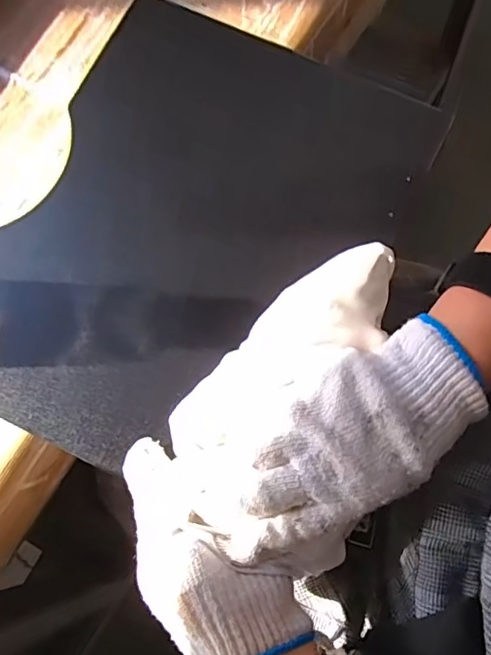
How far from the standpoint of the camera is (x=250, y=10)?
41.7 cm

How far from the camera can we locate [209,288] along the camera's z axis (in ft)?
1.08

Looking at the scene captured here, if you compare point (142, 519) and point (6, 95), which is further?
point (6, 95)

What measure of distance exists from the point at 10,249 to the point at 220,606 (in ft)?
0.84

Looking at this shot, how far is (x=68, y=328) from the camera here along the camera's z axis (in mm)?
333

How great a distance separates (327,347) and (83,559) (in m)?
0.77

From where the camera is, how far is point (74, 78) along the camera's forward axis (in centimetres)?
40.9

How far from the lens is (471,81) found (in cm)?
115.3

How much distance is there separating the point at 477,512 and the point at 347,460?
88 mm

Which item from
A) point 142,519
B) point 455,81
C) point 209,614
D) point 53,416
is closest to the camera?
point 209,614

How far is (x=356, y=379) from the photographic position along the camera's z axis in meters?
0.26

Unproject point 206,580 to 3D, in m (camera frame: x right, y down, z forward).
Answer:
(-0.019, 0.124, 0.240)

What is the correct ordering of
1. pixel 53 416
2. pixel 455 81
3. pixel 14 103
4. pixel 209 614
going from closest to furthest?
pixel 209 614
pixel 53 416
pixel 14 103
pixel 455 81

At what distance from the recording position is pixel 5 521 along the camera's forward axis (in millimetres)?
328

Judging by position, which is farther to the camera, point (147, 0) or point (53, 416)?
point (147, 0)

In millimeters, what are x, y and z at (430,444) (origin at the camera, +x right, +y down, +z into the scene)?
(95, 61, 255)

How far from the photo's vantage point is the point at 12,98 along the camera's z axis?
1.341 ft

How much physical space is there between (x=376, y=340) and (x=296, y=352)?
0.05m

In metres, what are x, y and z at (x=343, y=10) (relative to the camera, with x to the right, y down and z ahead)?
(0.076, -0.233, 0.435)

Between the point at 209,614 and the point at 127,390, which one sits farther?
the point at 127,390

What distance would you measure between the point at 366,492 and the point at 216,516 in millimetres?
80

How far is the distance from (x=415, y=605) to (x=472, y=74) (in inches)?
45.94

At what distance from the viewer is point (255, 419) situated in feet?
0.91
